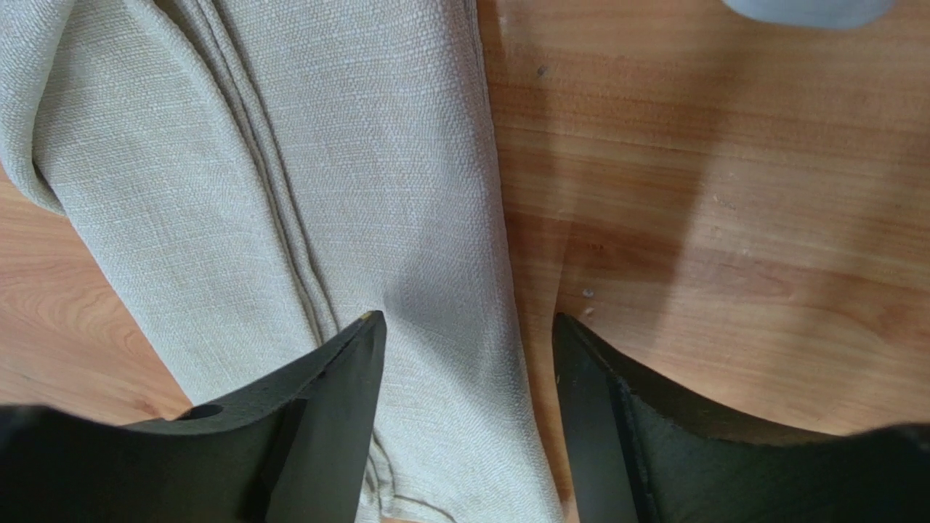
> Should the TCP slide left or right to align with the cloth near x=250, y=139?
left
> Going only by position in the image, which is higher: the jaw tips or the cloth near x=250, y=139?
the cloth near x=250, y=139
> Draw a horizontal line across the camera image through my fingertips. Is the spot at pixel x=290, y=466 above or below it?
below
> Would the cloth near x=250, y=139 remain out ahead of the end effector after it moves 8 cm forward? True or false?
false
